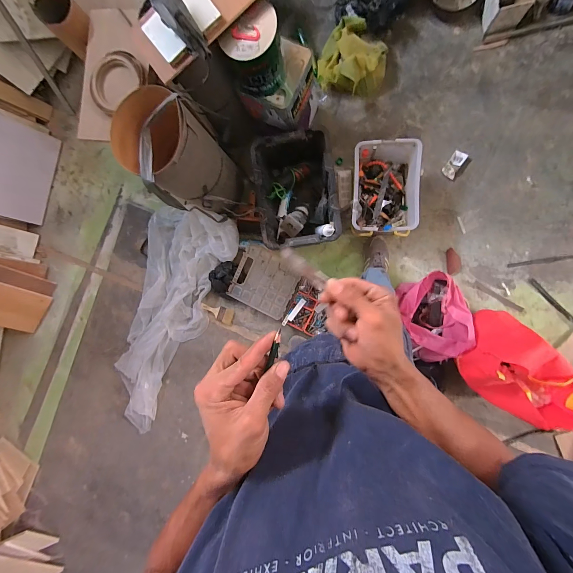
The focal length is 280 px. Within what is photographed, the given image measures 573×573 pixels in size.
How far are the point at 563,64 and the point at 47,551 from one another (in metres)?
3.426

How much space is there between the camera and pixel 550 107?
1.114 metres

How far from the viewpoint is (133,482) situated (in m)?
1.488

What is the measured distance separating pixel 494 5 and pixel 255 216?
49.10 inches

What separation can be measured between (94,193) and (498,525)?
182.5 centimetres

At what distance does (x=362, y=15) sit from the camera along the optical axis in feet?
3.671

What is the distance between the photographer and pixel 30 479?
155.2cm

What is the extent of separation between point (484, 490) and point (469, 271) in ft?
3.850

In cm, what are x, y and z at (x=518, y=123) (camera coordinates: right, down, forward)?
(95.8, -67.5, 114.2)

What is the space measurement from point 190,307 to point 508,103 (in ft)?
5.498

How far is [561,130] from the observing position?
1112mm

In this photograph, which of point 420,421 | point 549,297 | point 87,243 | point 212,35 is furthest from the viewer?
point 87,243

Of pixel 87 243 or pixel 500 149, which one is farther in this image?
pixel 87 243

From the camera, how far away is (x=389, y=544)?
191 mm

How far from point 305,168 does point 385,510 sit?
1181 millimetres

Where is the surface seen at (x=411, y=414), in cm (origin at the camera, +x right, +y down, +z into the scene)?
(14.7, 15.1, 32.5)

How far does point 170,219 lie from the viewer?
1.385 meters

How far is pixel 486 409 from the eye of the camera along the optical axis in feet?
3.910

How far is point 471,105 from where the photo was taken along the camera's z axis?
1168 millimetres

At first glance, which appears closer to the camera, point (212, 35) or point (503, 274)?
point (212, 35)

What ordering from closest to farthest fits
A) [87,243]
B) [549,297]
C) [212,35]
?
1. [212,35]
2. [549,297]
3. [87,243]

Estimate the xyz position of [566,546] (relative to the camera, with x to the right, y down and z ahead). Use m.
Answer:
(0.205, 0.191, 0.203)

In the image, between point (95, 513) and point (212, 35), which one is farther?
point (95, 513)
